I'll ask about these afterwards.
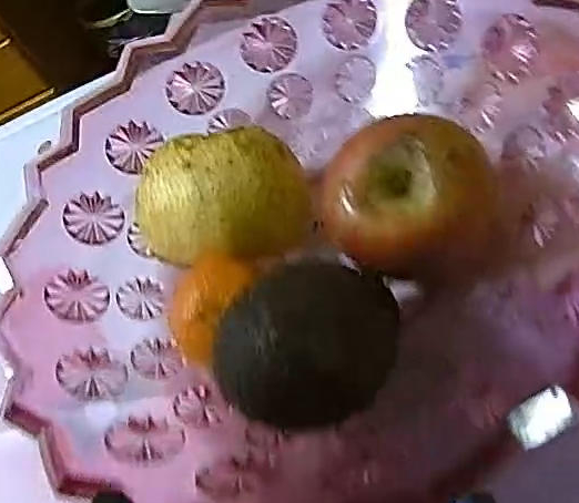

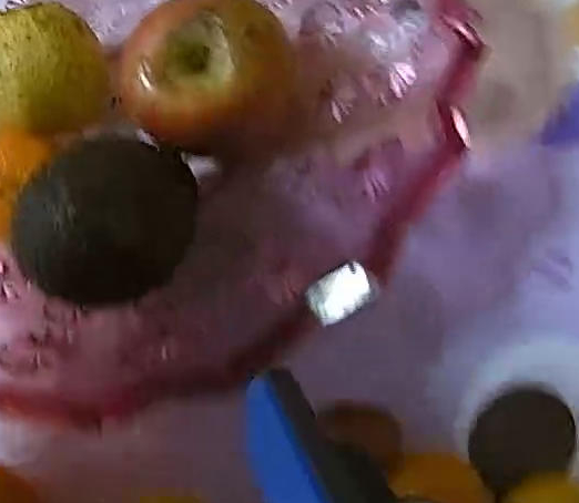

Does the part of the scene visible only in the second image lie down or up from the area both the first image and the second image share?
Down.
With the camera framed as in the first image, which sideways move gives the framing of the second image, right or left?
Right.
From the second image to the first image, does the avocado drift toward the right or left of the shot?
Right.
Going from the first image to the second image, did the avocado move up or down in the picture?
Up.
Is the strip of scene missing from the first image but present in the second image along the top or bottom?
Bottom.
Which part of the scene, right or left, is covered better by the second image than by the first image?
Right.
